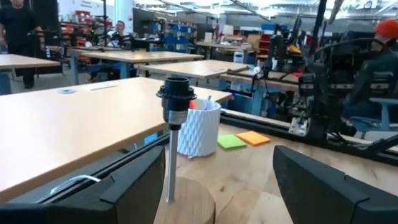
From the lens, the stand near (176, 99) is about 296 millimetres away.
The direct distance between pixel (221, 214) and pixel (234, 69) works out to 2460 millimetres.
Of pixel (50, 186) and pixel (221, 214), the camera is farther from pixel (50, 186).
The distance from the camera to pixel (391, 7) is 4242 millimetres.
Measured in 3D, the distance from the stand near (176, 99) to pixel (50, 186) is 391 millimetres.
From the lens, pixel (212, 21) is about 5042 millimetres away.
